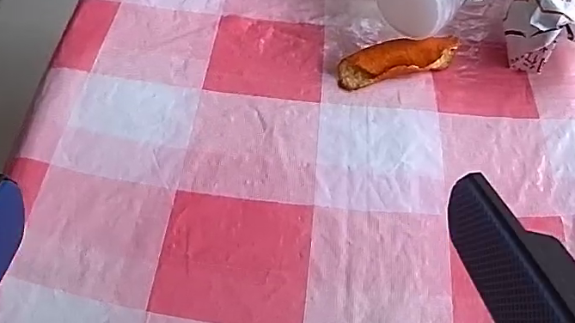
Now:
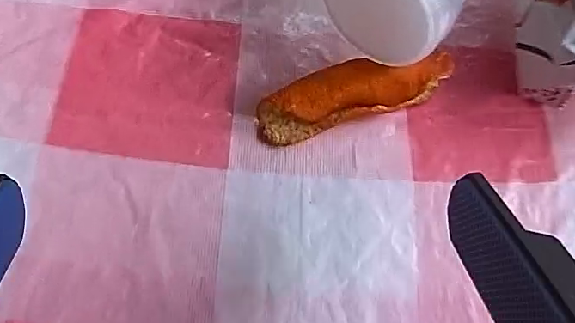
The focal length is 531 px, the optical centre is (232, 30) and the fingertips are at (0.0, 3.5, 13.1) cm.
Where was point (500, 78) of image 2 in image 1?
[497, 57]
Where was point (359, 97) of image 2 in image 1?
[400, 58]
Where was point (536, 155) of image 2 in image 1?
[523, 103]
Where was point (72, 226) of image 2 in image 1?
[223, 133]
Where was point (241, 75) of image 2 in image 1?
[327, 52]
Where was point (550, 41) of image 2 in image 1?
[523, 24]
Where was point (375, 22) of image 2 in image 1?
[405, 10]
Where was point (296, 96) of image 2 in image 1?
[361, 57]
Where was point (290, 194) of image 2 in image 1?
[360, 116]
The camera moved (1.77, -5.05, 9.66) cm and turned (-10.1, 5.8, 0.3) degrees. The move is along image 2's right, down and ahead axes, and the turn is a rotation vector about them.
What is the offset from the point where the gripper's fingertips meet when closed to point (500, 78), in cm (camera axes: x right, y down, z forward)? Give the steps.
Match in image 1: (497, 57)
Lens distortion: large, but it mostly cancels out here
Corrected for the turn = (497, 57) rotated by (10.1, -5.8, -0.3) degrees = (434, -37)
Parallax in y = -37 - 78 = -115 px
Pixels from centre = -37 - 30 = -67 px
Depth = (focal length * move down - pixels from centre * move ahead) / parallax = (531 * (-5.05) - (-67) * 9.66) / (-115) = (-2681.55 - (-647.22)) / (-115) = -2034.33 / (-115) = 17.7 cm
Right of the camera ≈ 9.9 cm
Down from the camera ≈ 1.8 cm
From the fingertips = (right, down, depth) - fingertips = (9.9, 1.8, 17.7) - (0.0, 3.5, 13.1) = (9.9, -1.7, 4.6) cm
Would the fingertips close on that exact spot? no
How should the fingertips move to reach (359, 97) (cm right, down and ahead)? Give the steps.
Match in image 1: (400, 58)
Lens distortion: small
Corrected for the turn = (400, 58) rotated by (10.1, -5.8, -0.3) degrees = (343, -36)
Parallax in y = -36 - 97 = -133 px
Pixels from centre = -36 - 30 = -66 px
Depth = (focal length * move down - pixels from centre * move ahead) / parallax = (531 * (-5.05) - (-66) * 9.66) / (-133) = (-2681.55 - (-637.56)) / (-133) = -2043.99 / (-133) = 15.4 cm
Right of the camera ≈ 3.8 cm
Down from the camera ≈ 2.0 cm
From the fingertips = (right, down, depth) - fingertips = (3.8, 2.0, 15.4) - (0.0, 3.5, 13.1) = (3.8, -1.5, 2.3) cm
Would the fingertips close on that exact spot? no
